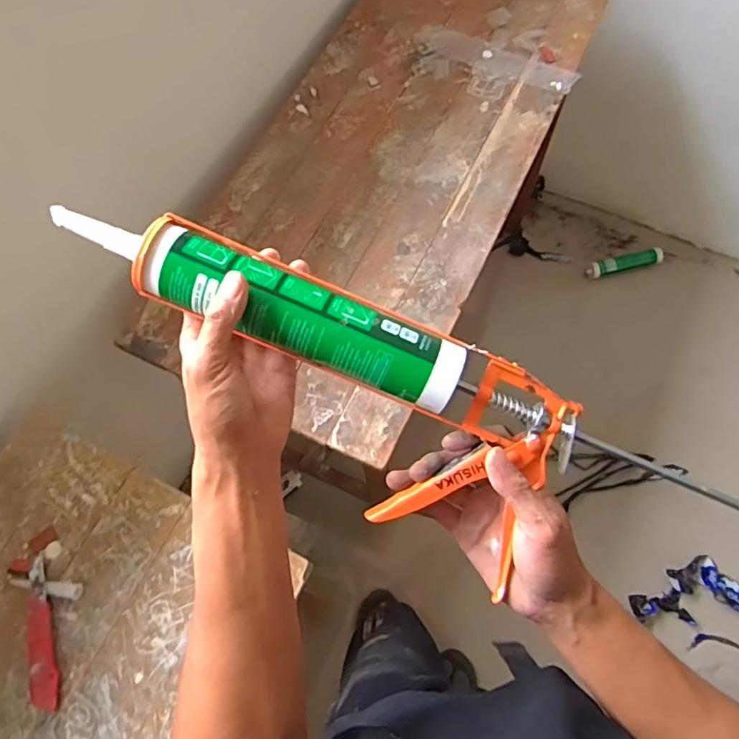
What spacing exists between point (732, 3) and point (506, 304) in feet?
3.393

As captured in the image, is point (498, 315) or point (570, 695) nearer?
point (570, 695)

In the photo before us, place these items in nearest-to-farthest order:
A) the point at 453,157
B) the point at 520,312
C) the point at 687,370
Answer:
the point at 453,157 → the point at 687,370 → the point at 520,312

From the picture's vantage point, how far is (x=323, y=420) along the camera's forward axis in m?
0.791

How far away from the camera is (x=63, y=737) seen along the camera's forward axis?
63.3 centimetres

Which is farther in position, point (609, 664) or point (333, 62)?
point (333, 62)

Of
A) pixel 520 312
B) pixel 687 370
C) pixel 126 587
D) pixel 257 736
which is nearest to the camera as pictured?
pixel 257 736

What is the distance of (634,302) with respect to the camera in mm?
1554

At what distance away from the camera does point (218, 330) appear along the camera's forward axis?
33.4cm

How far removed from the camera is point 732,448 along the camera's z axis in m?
1.422

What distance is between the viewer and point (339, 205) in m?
0.936

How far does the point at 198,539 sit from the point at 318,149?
80.3 centimetres

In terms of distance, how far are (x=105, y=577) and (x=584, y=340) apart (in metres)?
1.360

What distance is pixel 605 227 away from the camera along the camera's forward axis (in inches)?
66.59

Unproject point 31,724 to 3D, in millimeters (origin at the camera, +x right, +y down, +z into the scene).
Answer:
(-404, 423, 640)

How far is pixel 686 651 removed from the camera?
1237 mm

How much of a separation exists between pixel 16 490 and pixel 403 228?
0.697m

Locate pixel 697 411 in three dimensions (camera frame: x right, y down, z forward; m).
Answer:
(0.860, 0.110, 1.468)

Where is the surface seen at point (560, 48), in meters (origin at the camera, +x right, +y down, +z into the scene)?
(0.356, -0.600, 1.052)

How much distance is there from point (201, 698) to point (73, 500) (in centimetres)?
51.1

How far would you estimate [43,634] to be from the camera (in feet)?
2.210

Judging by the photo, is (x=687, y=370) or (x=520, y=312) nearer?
(x=687, y=370)

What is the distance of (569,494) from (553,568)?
1.088m
